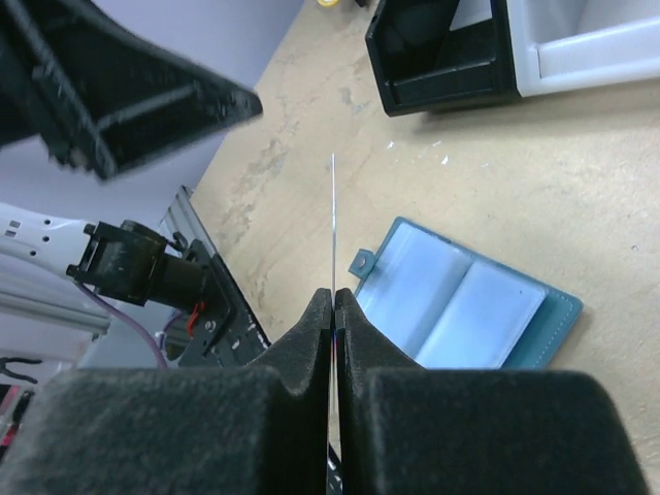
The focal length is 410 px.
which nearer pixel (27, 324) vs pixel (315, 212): Pixel (315, 212)
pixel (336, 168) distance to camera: 431 mm
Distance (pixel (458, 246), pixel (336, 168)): 191 mm
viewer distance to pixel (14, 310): 686 mm
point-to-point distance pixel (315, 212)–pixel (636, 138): 280 mm
